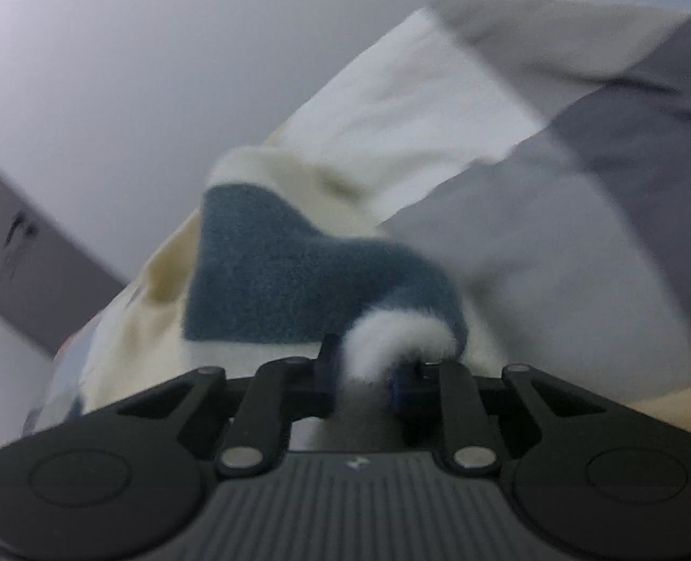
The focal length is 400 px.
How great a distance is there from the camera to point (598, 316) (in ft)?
0.47

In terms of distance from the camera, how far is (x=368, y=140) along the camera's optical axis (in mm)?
310

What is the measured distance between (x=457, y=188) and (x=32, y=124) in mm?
1326

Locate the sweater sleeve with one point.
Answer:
[299,285]

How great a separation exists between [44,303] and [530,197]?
6.486 ft

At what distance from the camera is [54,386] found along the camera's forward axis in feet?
2.71

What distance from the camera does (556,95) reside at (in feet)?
0.69

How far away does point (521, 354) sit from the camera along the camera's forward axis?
0.16 meters

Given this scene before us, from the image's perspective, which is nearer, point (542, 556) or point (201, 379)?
point (542, 556)

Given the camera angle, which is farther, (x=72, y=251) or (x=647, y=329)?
(x=72, y=251)

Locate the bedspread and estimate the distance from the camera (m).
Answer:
[621, 157], 0.166 m

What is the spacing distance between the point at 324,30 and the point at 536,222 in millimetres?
826

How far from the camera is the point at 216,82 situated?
0.87 m

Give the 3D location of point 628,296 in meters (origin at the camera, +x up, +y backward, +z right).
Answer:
(-0.009, -0.138, 0.122)

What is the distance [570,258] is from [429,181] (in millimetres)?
128

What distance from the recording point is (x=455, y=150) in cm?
26.0

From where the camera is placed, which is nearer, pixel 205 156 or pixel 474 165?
pixel 474 165

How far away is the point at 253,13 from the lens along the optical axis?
749mm

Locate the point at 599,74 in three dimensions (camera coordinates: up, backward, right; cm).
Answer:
(12.5, -18.0, 15.7)
